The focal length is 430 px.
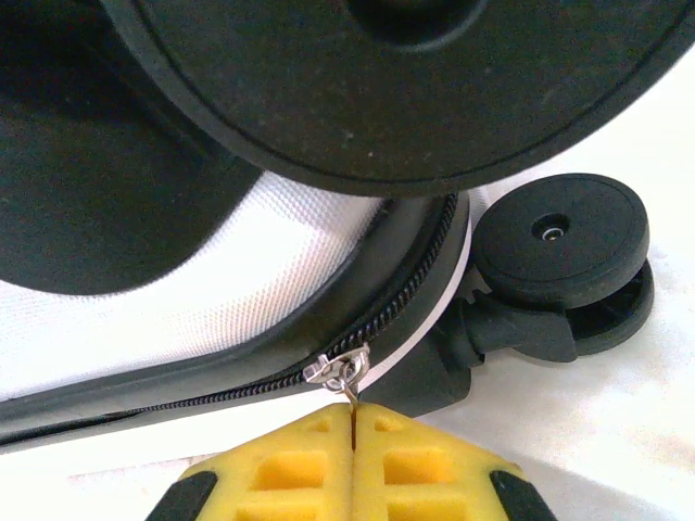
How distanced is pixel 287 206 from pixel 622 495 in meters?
0.146

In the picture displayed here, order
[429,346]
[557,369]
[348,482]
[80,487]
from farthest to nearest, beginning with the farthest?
[80,487] > [557,369] > [429,346] > [348,482]

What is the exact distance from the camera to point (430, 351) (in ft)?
0.444

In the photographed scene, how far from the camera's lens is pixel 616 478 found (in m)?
0.141

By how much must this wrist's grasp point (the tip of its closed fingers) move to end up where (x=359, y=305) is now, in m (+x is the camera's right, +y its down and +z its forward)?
(0.002, -0.027, -0.002)

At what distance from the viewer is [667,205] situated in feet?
0.574

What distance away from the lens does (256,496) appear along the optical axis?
0.059 metres

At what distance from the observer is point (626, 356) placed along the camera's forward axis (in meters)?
0.156

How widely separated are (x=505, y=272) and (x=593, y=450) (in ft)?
0.240

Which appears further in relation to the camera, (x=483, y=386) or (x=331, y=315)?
(x=483, y=386)

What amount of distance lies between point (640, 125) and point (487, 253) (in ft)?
0.409

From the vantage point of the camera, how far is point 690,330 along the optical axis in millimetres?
150

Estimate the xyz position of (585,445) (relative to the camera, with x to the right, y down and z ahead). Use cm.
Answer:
(8.4, 6.4, 15.0)

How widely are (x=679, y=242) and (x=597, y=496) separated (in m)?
0.101

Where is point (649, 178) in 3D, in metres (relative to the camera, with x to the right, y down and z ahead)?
(0.132, -0.038, 0.185)

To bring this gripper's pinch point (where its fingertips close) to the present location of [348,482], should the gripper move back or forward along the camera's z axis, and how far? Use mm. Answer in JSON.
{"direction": "back", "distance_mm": 32}

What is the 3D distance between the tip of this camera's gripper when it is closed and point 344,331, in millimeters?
21

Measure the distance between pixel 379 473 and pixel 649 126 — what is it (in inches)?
8.37

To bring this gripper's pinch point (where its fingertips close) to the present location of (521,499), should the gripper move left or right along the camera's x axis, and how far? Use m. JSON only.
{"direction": "right", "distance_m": 0.023}

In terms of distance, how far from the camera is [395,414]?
0.274 feet

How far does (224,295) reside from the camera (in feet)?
0.272

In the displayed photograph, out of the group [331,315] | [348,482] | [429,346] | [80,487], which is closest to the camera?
[348,482]

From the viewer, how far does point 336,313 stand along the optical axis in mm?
89

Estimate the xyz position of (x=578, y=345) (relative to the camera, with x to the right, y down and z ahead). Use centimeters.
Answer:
(7.9, 2.7, 14.5)

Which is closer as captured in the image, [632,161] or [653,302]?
[653,302]

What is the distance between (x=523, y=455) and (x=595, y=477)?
0.077 feet
